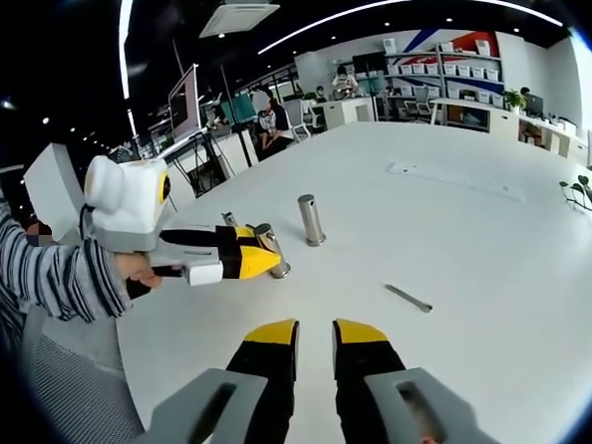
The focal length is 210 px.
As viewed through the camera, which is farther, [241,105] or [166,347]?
[241,105]

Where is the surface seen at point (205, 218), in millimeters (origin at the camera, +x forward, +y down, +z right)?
(439, -9, -200)

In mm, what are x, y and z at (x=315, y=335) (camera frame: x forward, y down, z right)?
(168, 101, 17)

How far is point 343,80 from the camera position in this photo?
385.8 centimetres

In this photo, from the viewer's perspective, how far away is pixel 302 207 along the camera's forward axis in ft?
0.812

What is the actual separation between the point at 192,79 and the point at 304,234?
649mm

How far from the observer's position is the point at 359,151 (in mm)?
555

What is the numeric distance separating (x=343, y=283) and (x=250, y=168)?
55.0 centimetres

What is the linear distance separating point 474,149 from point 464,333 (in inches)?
22.71

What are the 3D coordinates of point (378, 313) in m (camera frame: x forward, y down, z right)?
(0.170, 0.083, 0.075)

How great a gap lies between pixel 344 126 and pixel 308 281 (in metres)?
0.909

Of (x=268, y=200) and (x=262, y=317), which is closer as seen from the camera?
(x=262, y=317)

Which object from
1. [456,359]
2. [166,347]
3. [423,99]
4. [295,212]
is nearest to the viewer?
[456,359]

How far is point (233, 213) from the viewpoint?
41.7 centimetres

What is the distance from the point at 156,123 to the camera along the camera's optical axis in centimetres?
364.7

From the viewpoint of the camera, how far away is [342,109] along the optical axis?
2.979 m

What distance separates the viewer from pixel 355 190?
1.213 ft

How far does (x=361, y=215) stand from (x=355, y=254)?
0.082 meters

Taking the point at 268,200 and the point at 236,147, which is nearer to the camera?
the point at 268,200

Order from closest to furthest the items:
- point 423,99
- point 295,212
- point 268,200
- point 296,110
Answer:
point 295,212
point 268,200
point 296,110
point 423,99

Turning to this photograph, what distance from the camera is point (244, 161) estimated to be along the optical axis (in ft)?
6.939

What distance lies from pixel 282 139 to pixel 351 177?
2.173 m

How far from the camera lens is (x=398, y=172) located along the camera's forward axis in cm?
39.2
